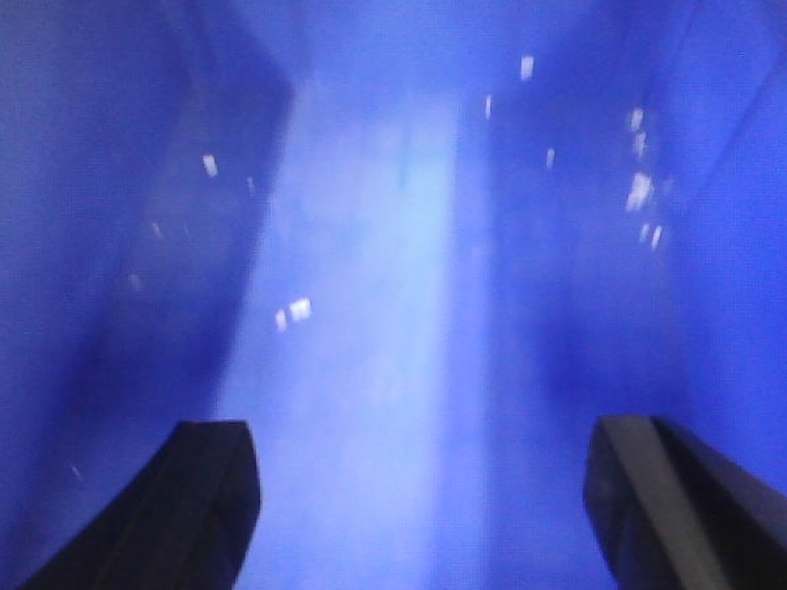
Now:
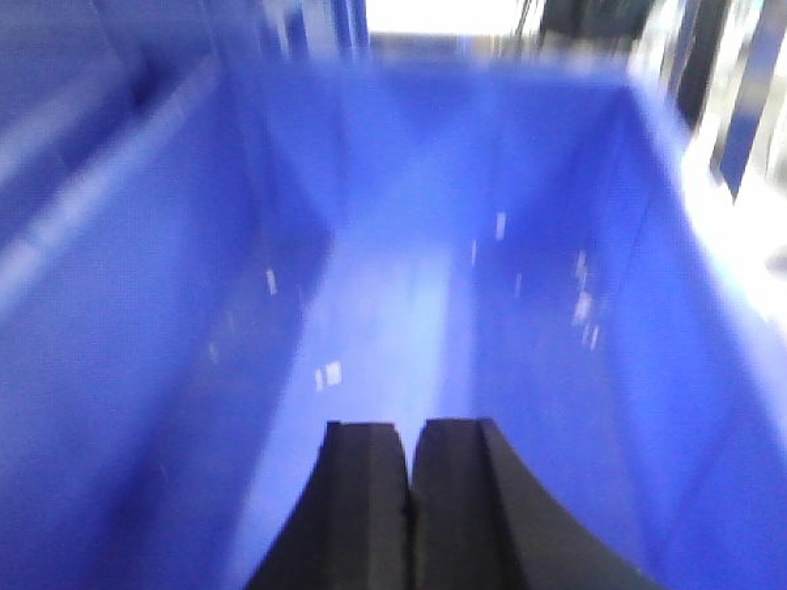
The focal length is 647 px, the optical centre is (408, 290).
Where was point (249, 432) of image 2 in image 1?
[187, 409]
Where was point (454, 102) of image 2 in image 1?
out of view
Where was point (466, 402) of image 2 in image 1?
[482, 350]
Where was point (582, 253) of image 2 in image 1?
[637, 112]
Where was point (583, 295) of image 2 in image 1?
[639, 179]
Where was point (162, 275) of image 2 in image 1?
[24, 199]
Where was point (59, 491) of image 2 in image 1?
out of view
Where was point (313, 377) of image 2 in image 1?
[273, 318]
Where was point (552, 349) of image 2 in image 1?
[598, 264]
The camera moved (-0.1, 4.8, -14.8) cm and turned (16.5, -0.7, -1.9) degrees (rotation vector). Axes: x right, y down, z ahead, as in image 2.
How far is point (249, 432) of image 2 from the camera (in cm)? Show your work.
Same point in image 1: (187, 409)
Lens distortion: small
Corrected for the turn = (187, 409) rotated by (-16.5, 0.7, 1.9) degrees = (167, 609)
Parallax in y = 609 − 432 = 177 px
Pixels from centre = 609 − 290 = 319 px
Depth = (focal length × move down − pixels from centre × move ahead) ÷ parallax = (647 × 4.8 − 319 × (-14.8)) ÷ 177 = (3105.6 − (-4721.2)) ÷ 177 = 7826.8 ÷ 177 = 44.2 cm
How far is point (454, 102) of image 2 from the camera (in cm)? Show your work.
Same point in image 1: out of view, so can't triangulate
Depth by eye ≈ 54.7 cm
